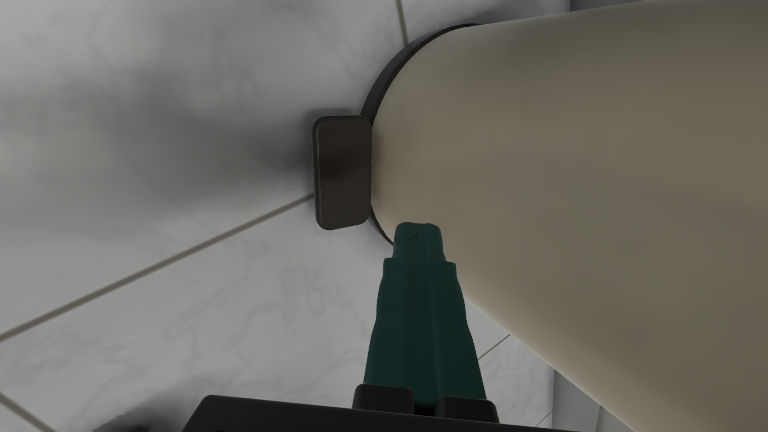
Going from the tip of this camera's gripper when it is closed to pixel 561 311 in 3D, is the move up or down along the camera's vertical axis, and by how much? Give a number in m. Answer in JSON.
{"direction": "down", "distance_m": 0.034}

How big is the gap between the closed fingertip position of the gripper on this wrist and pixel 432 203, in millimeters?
64

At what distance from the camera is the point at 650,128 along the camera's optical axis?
0.127 meters

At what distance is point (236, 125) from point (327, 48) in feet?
0.318

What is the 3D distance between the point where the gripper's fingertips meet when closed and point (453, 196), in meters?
0.053

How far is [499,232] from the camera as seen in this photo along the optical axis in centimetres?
17.9

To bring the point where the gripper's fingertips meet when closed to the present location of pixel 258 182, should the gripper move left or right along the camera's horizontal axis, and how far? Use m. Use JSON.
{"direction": "left", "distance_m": 0.123}

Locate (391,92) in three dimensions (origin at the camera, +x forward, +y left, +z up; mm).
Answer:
(280, -6, 103)

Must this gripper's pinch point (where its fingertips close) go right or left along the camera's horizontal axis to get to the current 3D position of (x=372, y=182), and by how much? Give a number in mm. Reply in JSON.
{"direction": "left", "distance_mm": 27}

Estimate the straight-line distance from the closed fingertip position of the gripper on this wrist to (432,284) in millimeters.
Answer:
56

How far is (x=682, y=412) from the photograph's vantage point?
4.86 inches

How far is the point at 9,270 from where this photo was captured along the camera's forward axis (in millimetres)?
224

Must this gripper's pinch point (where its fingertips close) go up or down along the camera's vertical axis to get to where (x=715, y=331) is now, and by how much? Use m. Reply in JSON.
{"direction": "down", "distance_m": 0.026}

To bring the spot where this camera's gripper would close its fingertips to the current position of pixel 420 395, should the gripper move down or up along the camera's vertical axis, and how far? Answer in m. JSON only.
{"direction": "down", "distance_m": 0.028}

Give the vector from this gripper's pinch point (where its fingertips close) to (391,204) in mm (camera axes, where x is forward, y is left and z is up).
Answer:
(111, 10, 21)

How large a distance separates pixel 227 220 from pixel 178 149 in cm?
6.7

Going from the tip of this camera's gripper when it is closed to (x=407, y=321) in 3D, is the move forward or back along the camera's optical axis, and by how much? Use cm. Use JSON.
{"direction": "back", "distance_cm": 7.2}

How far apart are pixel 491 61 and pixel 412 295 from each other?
0.553ft

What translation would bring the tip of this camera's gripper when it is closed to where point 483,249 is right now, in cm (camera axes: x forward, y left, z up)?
(2.5, -4.1, -0.8)

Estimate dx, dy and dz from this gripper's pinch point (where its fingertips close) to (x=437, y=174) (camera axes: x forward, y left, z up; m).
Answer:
(0.051, -0.018, 0.038)
